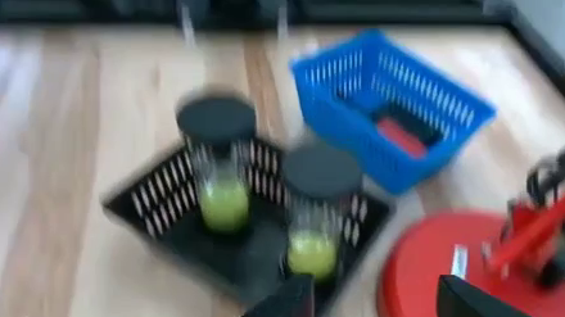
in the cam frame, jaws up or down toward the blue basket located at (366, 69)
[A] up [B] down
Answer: [A]
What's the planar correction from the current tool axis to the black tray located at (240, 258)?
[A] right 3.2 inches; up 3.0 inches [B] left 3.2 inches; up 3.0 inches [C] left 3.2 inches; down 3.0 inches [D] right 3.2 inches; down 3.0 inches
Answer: [C]
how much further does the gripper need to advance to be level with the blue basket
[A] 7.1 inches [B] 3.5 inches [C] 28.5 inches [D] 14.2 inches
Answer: [D]
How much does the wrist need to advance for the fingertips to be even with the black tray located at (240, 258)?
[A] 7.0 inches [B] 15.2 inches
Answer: [A]
